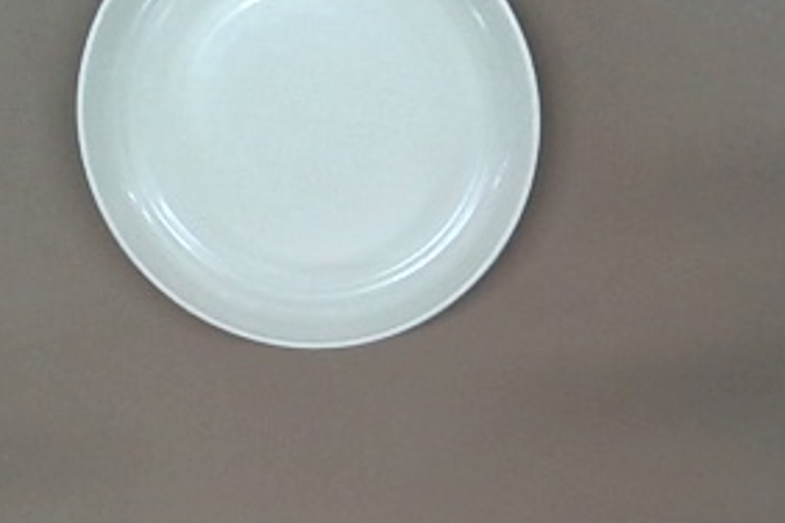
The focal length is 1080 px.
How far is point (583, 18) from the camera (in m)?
0.47
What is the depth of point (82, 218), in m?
0.50
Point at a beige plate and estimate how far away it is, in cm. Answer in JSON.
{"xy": [313, 118], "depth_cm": 48.3}
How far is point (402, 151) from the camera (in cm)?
48.9
